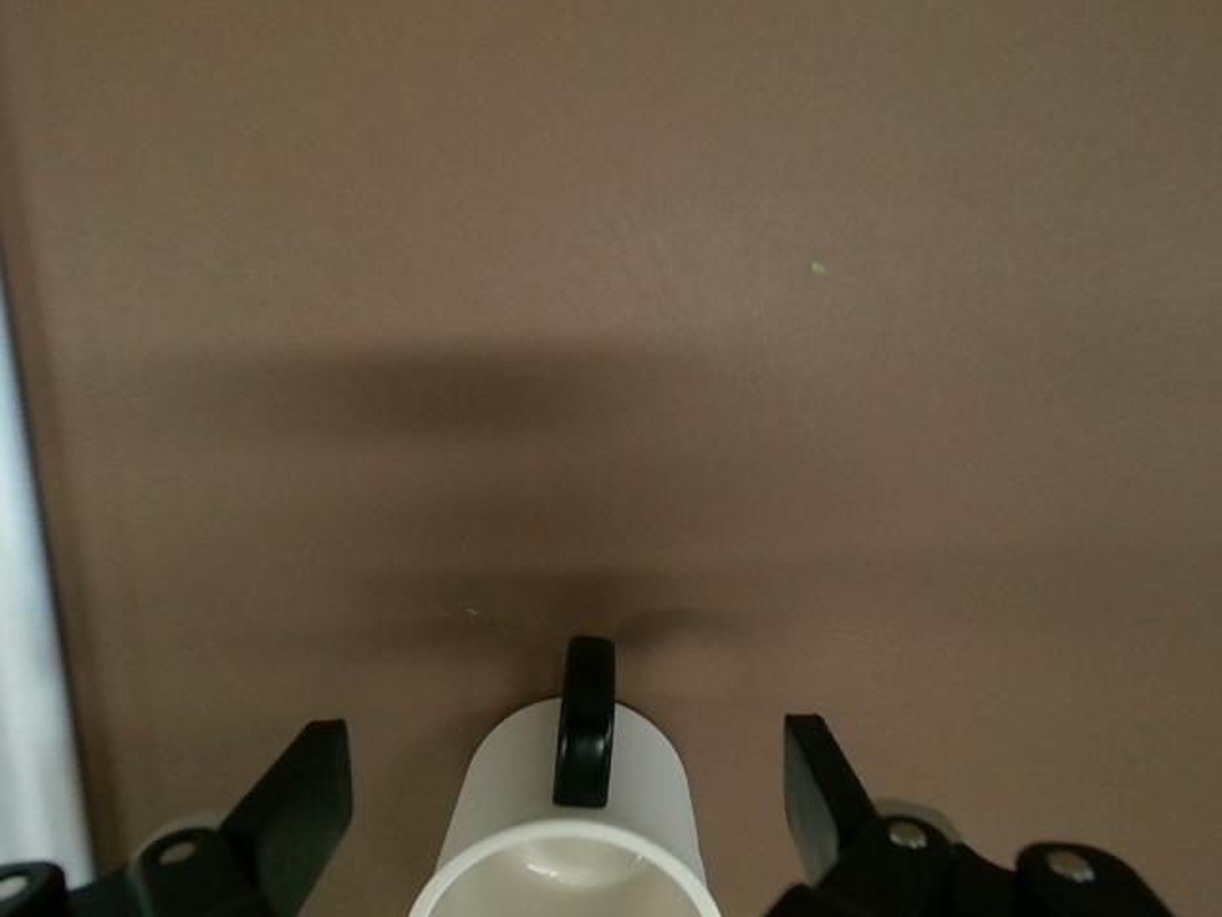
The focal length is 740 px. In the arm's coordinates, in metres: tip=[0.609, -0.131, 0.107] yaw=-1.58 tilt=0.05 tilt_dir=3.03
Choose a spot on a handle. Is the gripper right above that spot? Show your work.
Handle: pixel (587, 705)
Spot straight below the gripper: (585, 571)
Offset right in the picture ≈ 0.002 m
Offset up in the picture ≈ -0.025 m
Picture right, in the arm's axes = (cos(yaw), sin(yaw)) = (cos(-1.58), sin(-1.58)) = (-0.009, -1.000)
Picture up, in the arm's axes = (-sin(yaw), cos(yaw)) = (1.000, -0.009)
Move = offset right × picture right + offset up × picture up = 0.002 × (-0.009, -1.000) + (-0.025) × (1.000, -0.009) = (-0.025, -0.002) m
Goal = tip + move = (0.609, -0.131) + (-0.025, -0.002) = (0.584, -0.133) m
Distance to move = √((-0.025)² + (-0.002)²) = 0.025 m
Lined up (within 0.02 m)? 0.025 ≥ 0.02, so no
